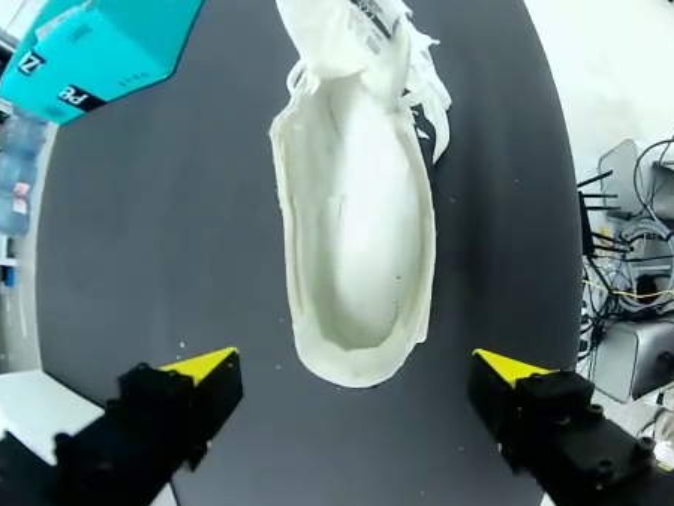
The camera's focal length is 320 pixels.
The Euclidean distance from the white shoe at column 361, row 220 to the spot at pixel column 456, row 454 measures 209 millimetres.
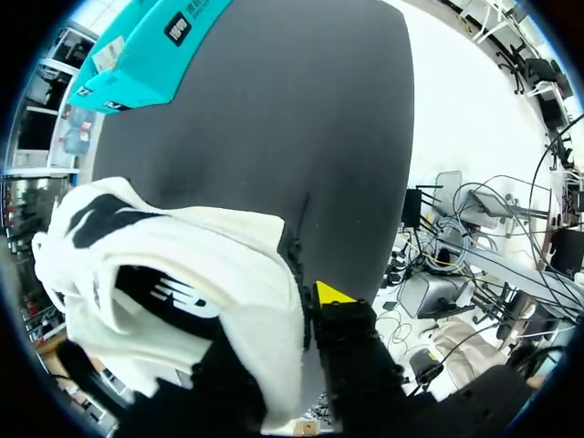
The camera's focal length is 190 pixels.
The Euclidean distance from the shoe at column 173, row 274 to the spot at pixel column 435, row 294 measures 1039 millimetres.
